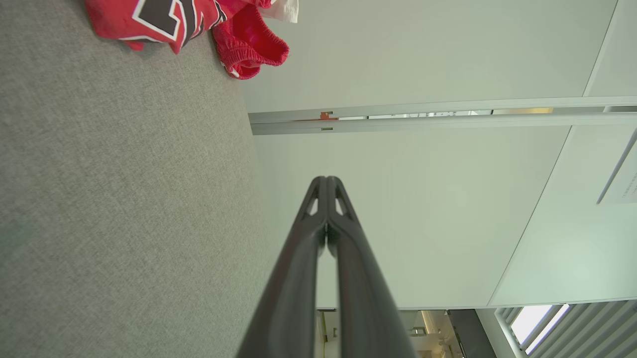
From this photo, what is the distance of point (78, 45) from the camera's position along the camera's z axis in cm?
13.5

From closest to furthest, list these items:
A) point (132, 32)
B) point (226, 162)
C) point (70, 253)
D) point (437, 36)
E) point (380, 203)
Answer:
point (70, 253) → point (132, 32) → point (226, 162) → point (437, 36) → point (380, 203)

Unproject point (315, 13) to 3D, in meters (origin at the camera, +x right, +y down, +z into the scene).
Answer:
(-0.011, -0.383, 0.593)

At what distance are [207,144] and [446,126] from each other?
0.677 meters

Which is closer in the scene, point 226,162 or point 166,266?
point 166,266

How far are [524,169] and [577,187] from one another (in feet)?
0.741

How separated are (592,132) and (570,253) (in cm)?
53.6

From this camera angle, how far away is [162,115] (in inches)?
7.91

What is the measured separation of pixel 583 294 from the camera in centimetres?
104.6

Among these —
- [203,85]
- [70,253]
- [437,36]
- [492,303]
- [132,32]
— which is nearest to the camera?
[70,253]

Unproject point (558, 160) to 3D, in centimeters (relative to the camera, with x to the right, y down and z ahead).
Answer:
(76.2, -2.5, 75.3)

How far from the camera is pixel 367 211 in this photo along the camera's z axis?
88.4 cm

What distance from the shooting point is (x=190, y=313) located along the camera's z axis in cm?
22.7

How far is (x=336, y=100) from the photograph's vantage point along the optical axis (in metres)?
0.696

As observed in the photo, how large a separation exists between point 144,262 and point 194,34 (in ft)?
0.605

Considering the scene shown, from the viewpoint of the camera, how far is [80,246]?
0.440 ft

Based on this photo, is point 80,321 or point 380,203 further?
point 380,203

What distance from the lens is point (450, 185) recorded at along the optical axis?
2.670 feet

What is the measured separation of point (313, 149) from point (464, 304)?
1.049 meters

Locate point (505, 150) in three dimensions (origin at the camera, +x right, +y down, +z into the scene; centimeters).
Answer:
(57.1, -5.6, 74.1)

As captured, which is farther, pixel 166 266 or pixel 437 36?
pixel 437 36

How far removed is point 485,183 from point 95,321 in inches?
37.77

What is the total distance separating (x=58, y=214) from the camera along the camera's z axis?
0.405ft
